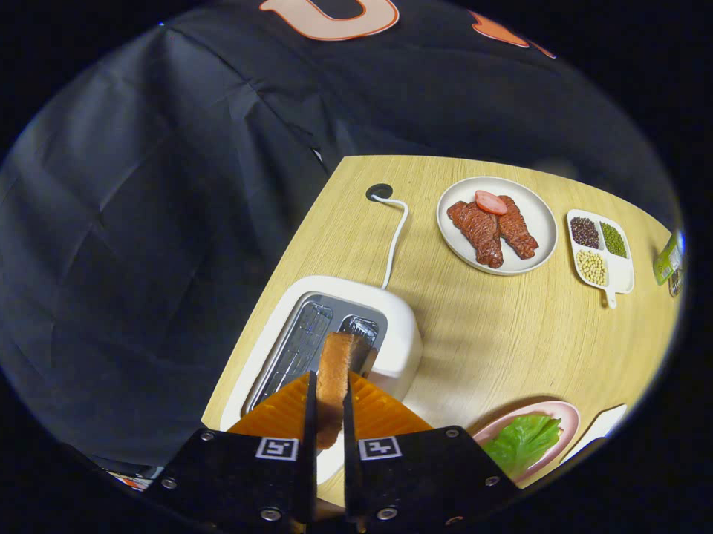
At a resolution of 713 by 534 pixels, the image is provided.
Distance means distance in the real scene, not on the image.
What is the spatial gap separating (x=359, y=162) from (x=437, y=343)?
50.9cm

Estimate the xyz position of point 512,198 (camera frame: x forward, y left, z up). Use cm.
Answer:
(35.6, -28.4, 14.2)

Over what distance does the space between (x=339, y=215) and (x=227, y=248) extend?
0.44 m

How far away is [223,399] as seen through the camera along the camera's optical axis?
35.6 cm

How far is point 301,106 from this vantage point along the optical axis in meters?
0.60

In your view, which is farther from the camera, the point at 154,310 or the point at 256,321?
the point at 154,310

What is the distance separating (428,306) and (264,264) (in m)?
0.67

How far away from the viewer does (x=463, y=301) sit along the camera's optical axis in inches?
12.68

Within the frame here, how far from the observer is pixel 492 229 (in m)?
0.32

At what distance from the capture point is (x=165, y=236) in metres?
0.52

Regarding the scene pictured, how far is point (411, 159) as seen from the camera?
20.00 inches

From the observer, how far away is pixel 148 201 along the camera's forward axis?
45.0 centimetres

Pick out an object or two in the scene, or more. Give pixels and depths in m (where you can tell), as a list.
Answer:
- worktop (502,334): 0.277 m
- white toaster (396,319): 0.173 m
- pink plate (558,409)

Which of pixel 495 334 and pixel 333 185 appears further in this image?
pixel 333 185

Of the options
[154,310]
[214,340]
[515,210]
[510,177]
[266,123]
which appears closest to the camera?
[515,210]

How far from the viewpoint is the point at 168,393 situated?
53.3 centimetres

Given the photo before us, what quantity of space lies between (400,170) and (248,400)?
54.4cm

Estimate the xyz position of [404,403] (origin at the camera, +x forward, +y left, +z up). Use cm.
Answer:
(27.4, -6.9, -20.8)
